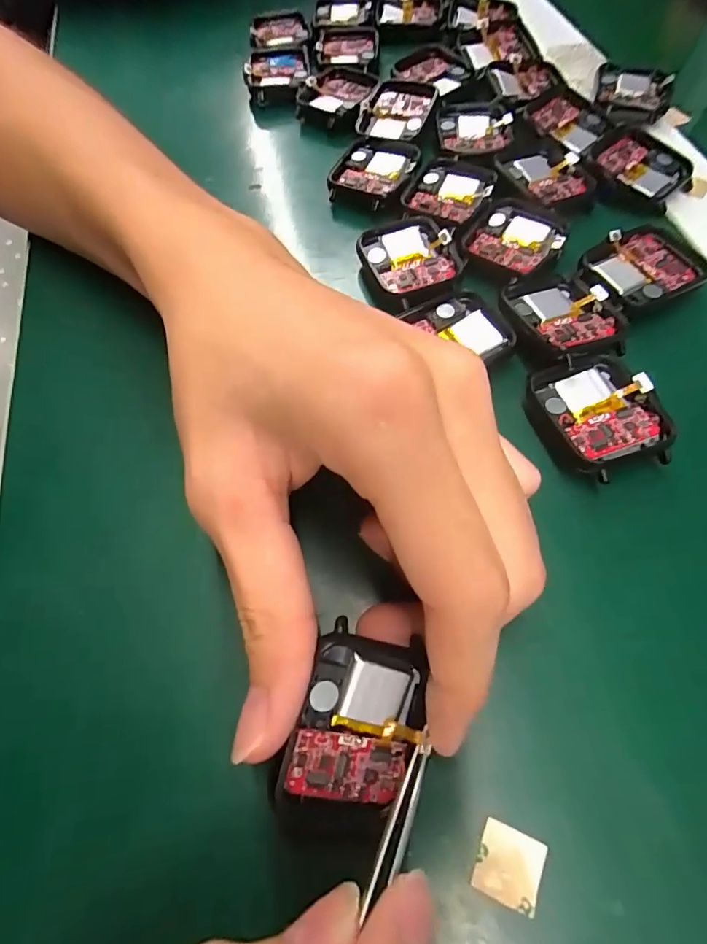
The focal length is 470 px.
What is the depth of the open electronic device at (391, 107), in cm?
24.8
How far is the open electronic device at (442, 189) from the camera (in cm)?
21.9
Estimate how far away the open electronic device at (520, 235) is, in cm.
20.2
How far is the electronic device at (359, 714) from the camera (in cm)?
12.0
